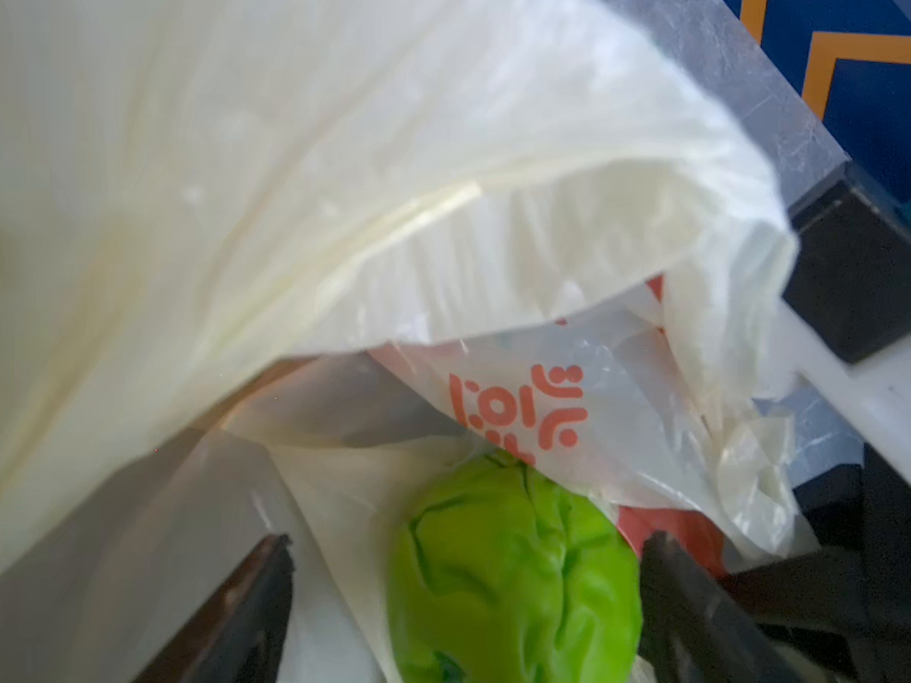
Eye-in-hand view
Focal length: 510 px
left/right distance from the fingertips to the green fruit right: 0.4 in
How far ahead along the tool axis is the green fruit from the TCP? 0.4 in
